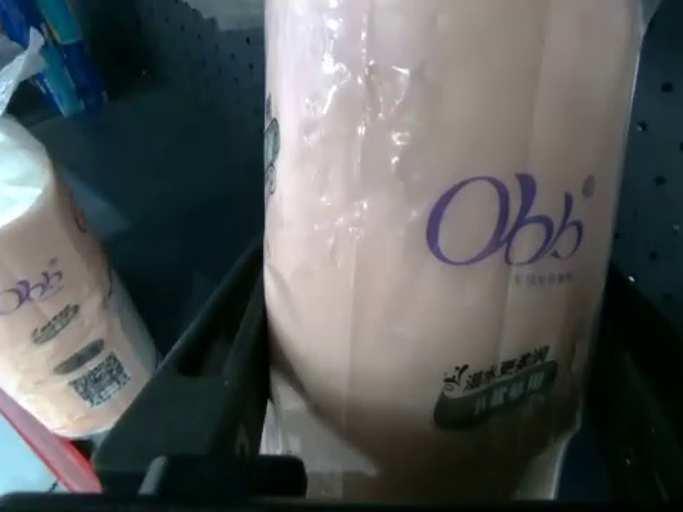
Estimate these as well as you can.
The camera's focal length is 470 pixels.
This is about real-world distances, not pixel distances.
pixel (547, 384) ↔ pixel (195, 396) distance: 2.4 inches
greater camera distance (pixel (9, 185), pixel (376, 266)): pixel (9, 185)
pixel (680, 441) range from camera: 2.6 inches
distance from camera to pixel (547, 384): 3.3 inches
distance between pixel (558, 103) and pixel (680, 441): 2.1 inches
